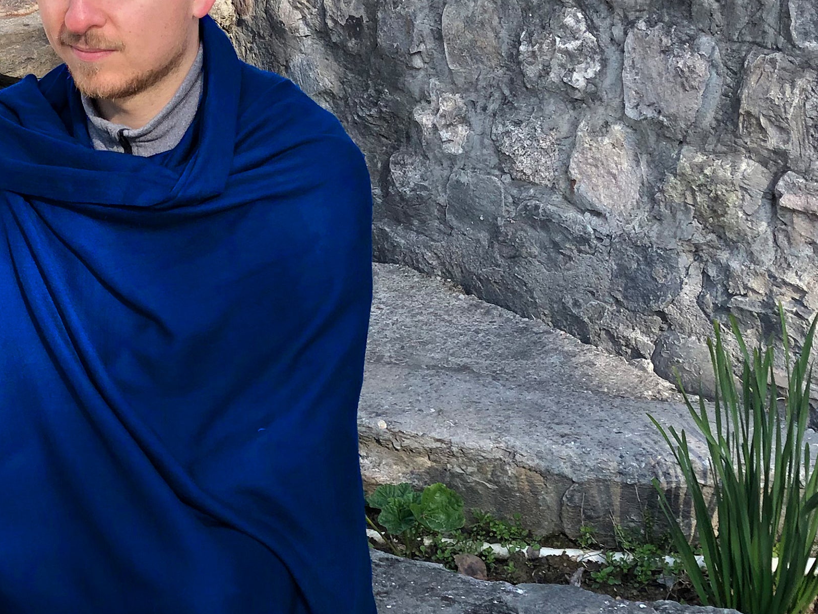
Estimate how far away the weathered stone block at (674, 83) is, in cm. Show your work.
Endpoints: (699, 35), (674, 134)
True size ~ 19.9 cm
Apparent size = sqrt((699 - 674)**2 + (134 - 35)**2) = 102 px
Focal length ~ 1500 px
Distance from the camera = focal length * true size / apparent size = 1500 * 19.9 / 102 = 292.6 cm
